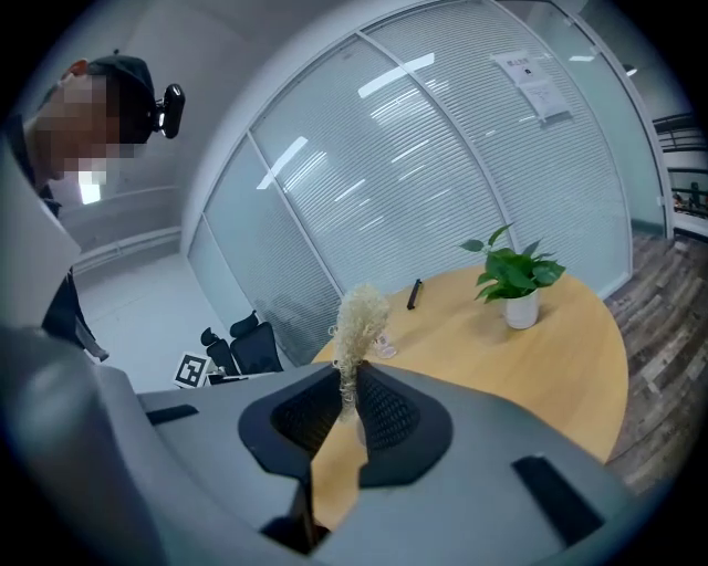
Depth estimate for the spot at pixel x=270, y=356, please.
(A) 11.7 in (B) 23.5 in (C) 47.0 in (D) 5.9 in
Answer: C
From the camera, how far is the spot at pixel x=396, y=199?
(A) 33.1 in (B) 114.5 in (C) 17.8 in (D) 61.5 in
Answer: A
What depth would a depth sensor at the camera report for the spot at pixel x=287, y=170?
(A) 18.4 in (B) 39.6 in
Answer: B
